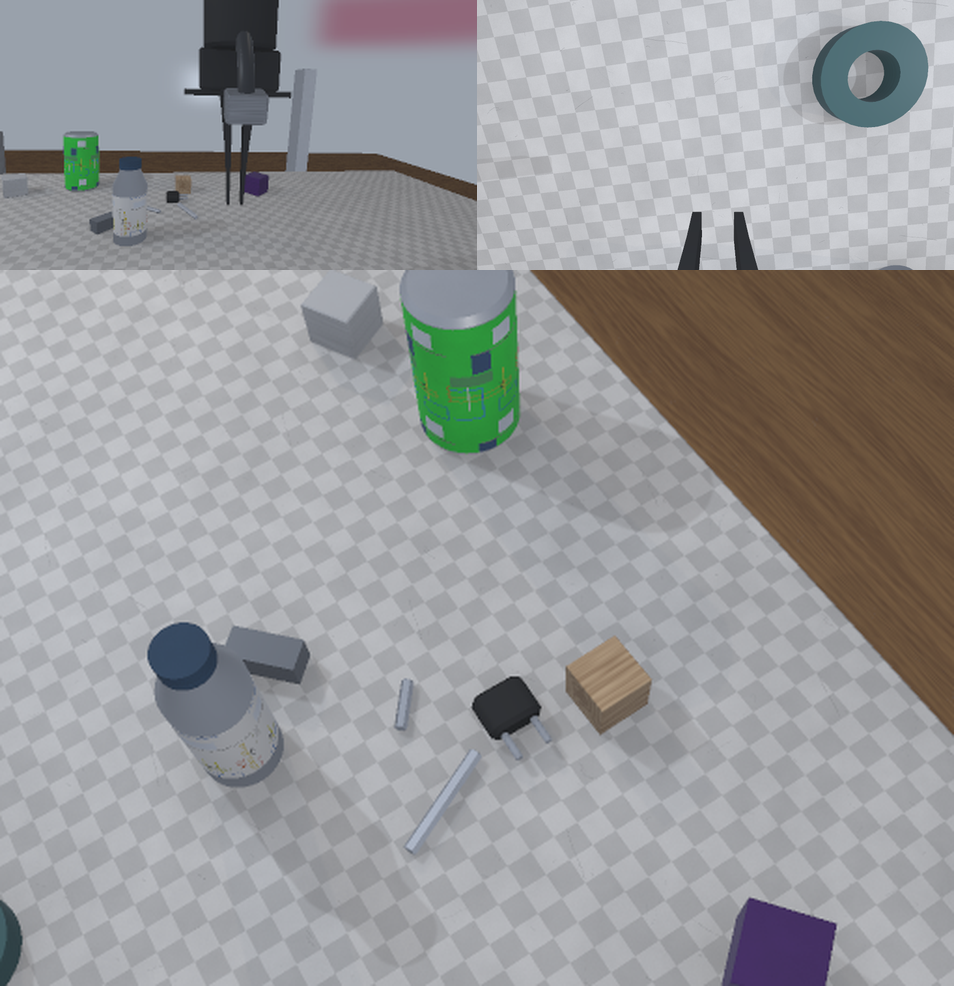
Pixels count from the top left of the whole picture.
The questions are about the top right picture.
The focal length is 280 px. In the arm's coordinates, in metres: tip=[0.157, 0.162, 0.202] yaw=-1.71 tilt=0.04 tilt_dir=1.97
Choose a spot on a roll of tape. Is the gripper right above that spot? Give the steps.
Roll of tape: pixel (895, 83)
Where the gripper would land: (722, 143)
Offset right in the image ≈ 0.110 m
Offset up in the image ≈ 0.046 m
Image right, in the arm's axes = (cos(yaw), sin(yaw)) = (cos(-1.71), sin(-1.71)) = (-0.139, -0.990)
Image up, in the arm's axes = (-sin(yaw), cos(yaw)) = (0.990, -0.139)
Move = offset right × image right + offset up × image up = 0.110 × (-0.139, -0.990) + 0.046 × (0.990, -0.139) = (0.030, -0.115) m
Goal = tip + move = (0.157, 0.162) + (0.030, -0.115) = (0.187, 0.047) m
Distance to move = √(0.030² + (-0.115)²) = 0.119 m
Lined up (within 0.02 m)? 0.119 ≥ 0.02, so no
